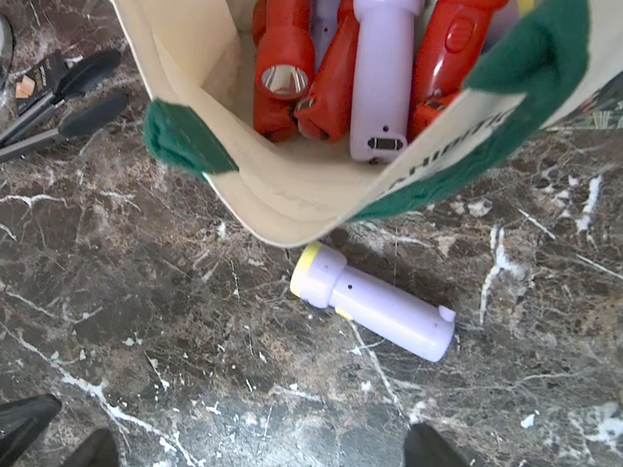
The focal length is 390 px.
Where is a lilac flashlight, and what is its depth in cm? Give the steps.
Location: (415, 325)
Edges: (362, 325), (384, 282)
Apparent size = √((384 - 362)² + (325 - 282)²) = 48 px
Actual size ≈ 3.4 cm
Distance = focal length · actual size / apparent size = 390 · 3.4 / 48 = 27.6 cm
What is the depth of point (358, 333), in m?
0.328
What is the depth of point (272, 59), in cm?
28.3
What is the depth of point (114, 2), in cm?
17.6
